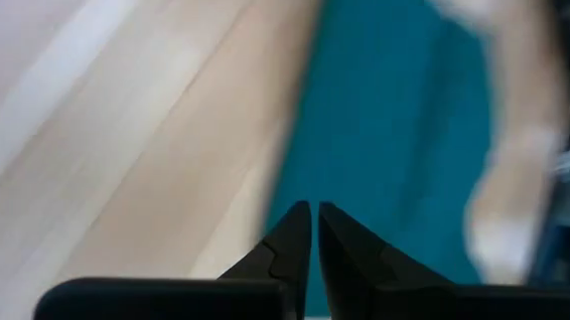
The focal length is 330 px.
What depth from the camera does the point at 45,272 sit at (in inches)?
4.33

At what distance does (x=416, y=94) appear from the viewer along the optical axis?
0.726ft

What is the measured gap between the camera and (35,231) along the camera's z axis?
10.7cm

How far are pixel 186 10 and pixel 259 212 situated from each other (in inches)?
3.72

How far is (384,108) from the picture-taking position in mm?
204

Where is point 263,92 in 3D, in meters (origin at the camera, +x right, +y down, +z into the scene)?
(-0.010, -0.032, 0.153)

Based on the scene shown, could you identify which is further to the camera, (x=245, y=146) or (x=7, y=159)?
(x=245, y=146)

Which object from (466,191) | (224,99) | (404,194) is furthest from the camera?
(466,191)

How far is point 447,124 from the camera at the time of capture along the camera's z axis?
248 mm

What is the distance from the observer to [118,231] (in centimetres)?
12.2

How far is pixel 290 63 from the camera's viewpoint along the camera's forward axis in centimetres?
16.1

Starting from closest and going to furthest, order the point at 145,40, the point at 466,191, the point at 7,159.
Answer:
1. the point at 7,159
2. the point at 145,40
3. the point at 466,191

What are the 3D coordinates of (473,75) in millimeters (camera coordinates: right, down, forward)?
(154, -69, 265)

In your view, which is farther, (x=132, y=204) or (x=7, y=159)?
(x=132, y=204)

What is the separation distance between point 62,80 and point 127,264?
2.79 inches

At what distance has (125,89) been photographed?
118 millimetres

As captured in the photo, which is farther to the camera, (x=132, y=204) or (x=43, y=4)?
(x=132, y=204)

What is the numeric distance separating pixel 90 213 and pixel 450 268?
0.883ft

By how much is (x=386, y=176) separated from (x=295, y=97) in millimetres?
87

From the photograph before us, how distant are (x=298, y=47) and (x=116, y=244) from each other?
0.12 meters

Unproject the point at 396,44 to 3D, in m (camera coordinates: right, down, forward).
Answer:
(0.070, -0.073, 0.206)

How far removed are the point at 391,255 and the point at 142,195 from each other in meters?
0.10

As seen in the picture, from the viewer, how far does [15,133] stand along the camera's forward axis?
10.1 cm
